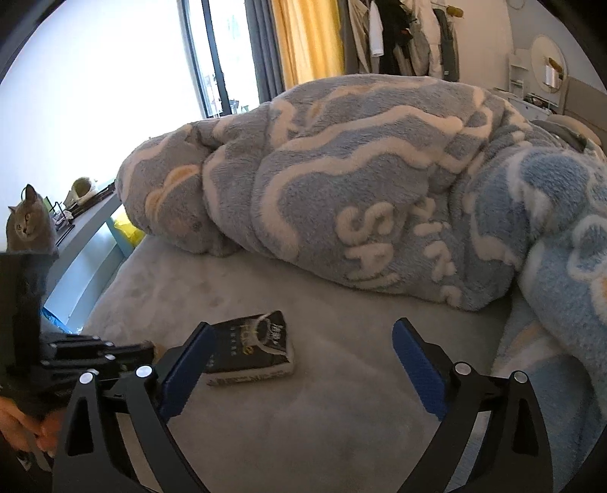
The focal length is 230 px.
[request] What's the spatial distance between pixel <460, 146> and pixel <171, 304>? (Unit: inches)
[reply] 14.0 in
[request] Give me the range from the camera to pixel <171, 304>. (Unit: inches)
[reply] 8.8 in
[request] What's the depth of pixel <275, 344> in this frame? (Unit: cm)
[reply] 16.7 cm
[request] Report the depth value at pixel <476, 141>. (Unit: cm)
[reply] 17.7 cm
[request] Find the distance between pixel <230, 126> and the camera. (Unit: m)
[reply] 0.220 m
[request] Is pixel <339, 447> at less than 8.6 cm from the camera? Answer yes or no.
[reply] No
